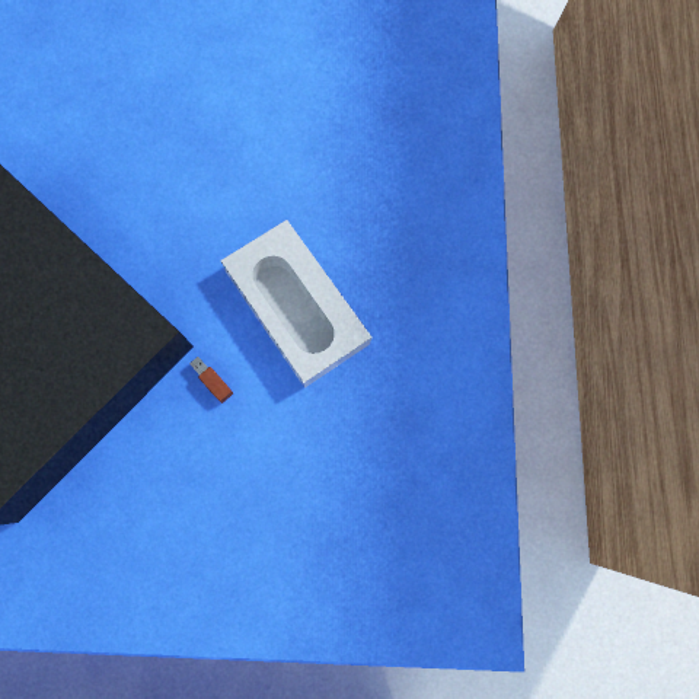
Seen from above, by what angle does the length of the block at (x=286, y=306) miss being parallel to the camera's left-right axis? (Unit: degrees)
55
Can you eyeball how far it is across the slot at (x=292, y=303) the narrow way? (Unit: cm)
3
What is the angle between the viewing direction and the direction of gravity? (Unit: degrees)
14
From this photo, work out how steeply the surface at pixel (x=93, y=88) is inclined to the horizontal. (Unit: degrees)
0
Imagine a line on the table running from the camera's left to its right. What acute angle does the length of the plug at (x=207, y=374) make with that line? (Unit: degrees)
47
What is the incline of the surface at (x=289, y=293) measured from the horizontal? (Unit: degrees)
0
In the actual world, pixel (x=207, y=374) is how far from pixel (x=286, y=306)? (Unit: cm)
8
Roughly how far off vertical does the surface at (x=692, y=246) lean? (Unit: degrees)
0
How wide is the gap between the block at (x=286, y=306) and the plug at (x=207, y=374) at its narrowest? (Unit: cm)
4
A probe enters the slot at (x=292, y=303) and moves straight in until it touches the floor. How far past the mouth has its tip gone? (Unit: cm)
2
